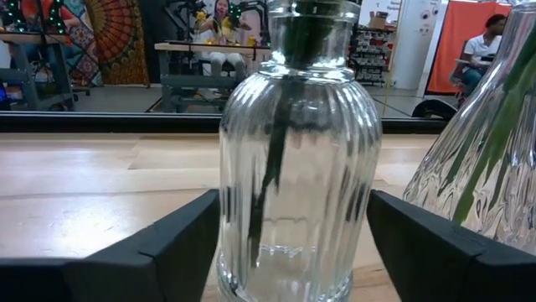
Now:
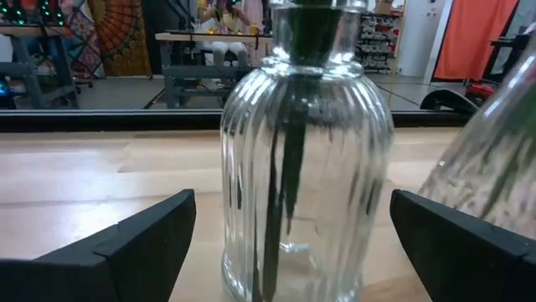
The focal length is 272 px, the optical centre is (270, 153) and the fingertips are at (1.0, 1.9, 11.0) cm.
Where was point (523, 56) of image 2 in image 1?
[494, 64]
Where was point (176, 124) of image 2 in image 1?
[176, 127]
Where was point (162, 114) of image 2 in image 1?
[163, 117]
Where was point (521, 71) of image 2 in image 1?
[491, 77]
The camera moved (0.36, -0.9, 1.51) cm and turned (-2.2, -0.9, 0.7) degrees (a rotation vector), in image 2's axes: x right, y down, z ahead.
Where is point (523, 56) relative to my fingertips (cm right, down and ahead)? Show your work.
Match in image 1: (494, 64)
Lens distortion: small
Corrected for the turn = (494, 64) rotated by (2.2, 0.9, -0.7) degrees = (503, 48)
Parallax in x = 503 - 523 = -20 px
Pixels from centre = 503 - 270 = 233 px
Depth = (focal length * move right - pixels from centre * move ahead) / parallax = (272 * 0.36 - 233 * 1.51) / (-20) = (97.92 - 351.83) / (-20) = -253.91 / (-20) = 12.7 cm
Right of the camera ≈ 12.0 cm
Down from the camera ≈ -4.6 cm
From the fingertips = (right, down, depth) - fingertips = (12.0, -4.6, 12.7) - (1.0, 1.9, 11.0) = (11.0, -6.5, 1.7) cm
If I closed now, would that point be between the fingertips? no
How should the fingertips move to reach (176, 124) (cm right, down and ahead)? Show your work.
Match in image 1: (176, 127)
Lens distortion: small
Corrected for the turn = (176, 127) rotated by (2.2, 0.9, -0.7) degrees = (180, 118)
Parallax in y = 118 - 124 = -6 px, too small to triangulate
Estimated depth ≈ 31.7 cm
Right of the camera = (x - centre x) * depth / focal length = (176 - 270) * 31.7 / 272 = -11.0 cm
Down from the camera = (y - centre y) * depth / focal length = (124 - 153) * 31.7 / 272 = -3.4 cm
From the fingertips = (right, down, depth) - fingertips = (-11.0, -3.4, 31.7) - (1.0, 1.9, 11.0) = (-12.0, -5.3, 20.7) cm
If I closed now, would that point be between the fingertips? no
